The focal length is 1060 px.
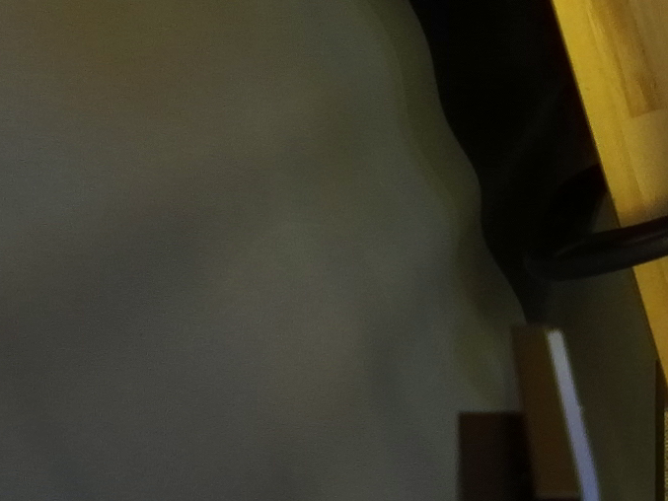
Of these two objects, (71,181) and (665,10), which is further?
(665,10)

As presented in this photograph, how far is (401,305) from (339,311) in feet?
0.16

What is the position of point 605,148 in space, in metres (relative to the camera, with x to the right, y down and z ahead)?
(0.137, -0.051, 0.531)

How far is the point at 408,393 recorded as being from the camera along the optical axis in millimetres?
485

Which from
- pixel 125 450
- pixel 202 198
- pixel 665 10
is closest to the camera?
pixel 125 450

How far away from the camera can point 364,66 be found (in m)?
0.54

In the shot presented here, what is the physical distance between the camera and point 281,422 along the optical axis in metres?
0.41

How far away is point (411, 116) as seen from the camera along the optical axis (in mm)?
566

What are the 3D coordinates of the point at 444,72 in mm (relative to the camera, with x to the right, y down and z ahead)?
(59, -93, 569)

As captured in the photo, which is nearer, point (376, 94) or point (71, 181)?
point (71, 181)

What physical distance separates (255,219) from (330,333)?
0.194 ft

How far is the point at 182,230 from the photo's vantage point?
15.40 inches

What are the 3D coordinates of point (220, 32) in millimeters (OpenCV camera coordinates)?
(-45, -88, 449)

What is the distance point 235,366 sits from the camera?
39.3 centimetres

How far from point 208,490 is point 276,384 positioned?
0.201ft

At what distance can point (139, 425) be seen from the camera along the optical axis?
34.5cm

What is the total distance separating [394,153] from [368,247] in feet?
0.22

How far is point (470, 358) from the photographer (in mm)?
543

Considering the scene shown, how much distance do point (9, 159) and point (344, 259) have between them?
176 millimetres

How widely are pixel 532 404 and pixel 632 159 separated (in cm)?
43.1

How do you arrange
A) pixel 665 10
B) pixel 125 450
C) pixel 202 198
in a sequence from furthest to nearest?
pixel 665 10
pixel 202 198
pixel 125 450

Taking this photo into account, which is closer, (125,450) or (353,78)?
(125,450)

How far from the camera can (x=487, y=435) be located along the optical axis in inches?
5.02
